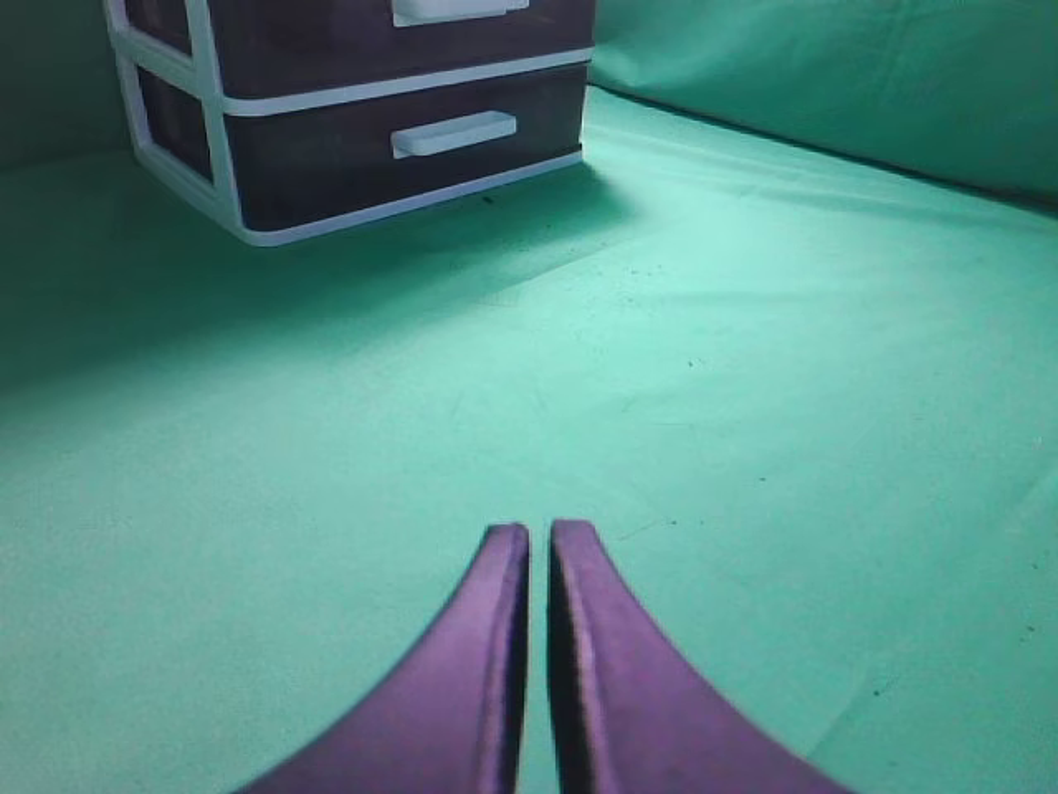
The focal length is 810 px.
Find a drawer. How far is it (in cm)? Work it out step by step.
Pixel: (318, 164)
Edge pixels: (405, 94), (420, 192)
Apparent size = sqrt((420 - 405)**2 + (192 - 94)**2) = 99 px
Actual size ~ 7.7 cm
Distance from the camera = focal length * actual size / apparent size = 810 * 7.7 / 99 = 63.0 cm
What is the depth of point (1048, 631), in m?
0.331
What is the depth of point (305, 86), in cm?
54.9
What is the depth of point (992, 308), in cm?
56.0
